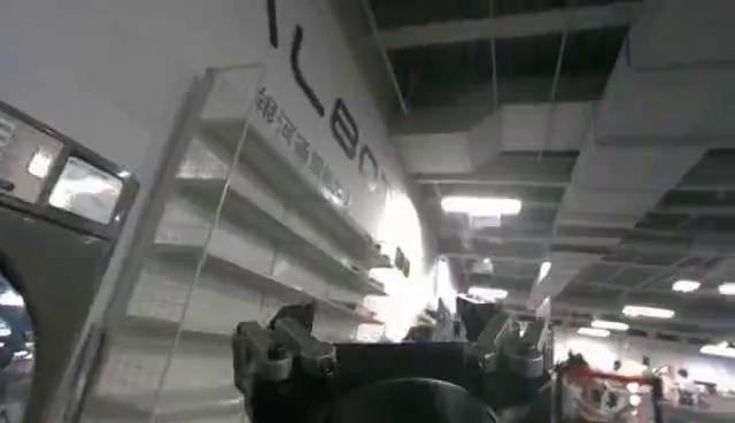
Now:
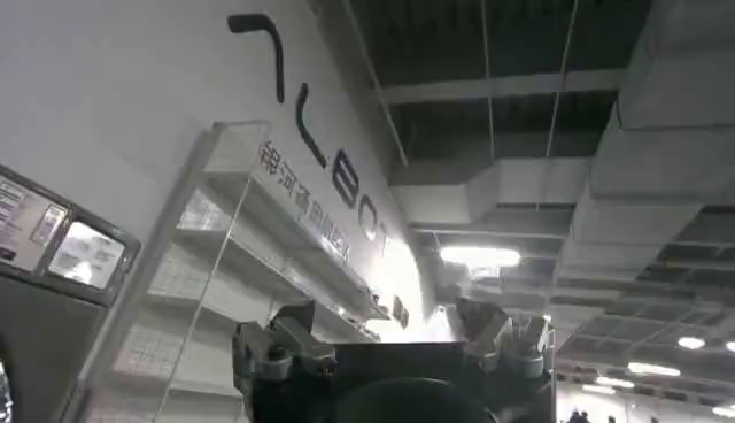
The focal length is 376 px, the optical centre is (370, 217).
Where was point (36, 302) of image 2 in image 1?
[41, 234]
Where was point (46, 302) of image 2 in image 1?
[51, 234]
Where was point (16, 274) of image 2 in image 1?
[17, 205]
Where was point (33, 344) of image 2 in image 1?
[44, 273]
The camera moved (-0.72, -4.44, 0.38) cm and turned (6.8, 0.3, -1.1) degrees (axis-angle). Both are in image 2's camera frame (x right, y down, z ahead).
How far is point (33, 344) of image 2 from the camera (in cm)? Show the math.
Same point in image 1: (44, 273)
Lens distortion: small
Corrected for the turn = (44, 273) rotated by (-6.8, -0.3, 1.1) degrees = (31, 313)
Disparity in y = 313 − 344 = -31 px
Pixels from centre = 313 − 217 = 96 px
Depth = (focal length × move down − pixels from centre × move ahead) ÷ disparity = (376 × (-4.44) − 96 × 0.38) ÷ (-31) = (-1669.44 − 36.48) ÷ (-31) = -1705.92 ÷ (-31) = 55.0 cm
